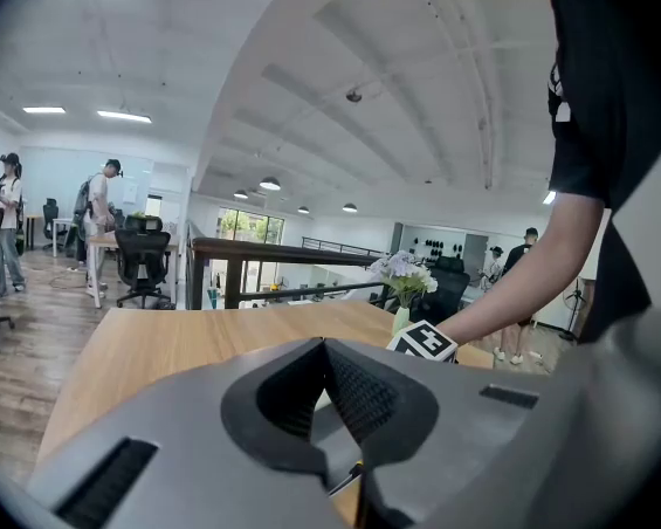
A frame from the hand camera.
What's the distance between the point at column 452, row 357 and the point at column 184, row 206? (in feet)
17.3 ft or so.

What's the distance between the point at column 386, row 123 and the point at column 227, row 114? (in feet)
10.9 ft or so.

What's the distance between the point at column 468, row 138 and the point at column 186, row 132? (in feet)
21.3 ft or so.

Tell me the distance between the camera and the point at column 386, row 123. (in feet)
10.3 ft.

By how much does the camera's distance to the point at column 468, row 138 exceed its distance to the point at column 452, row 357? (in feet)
Around 8.3 ft, I think.

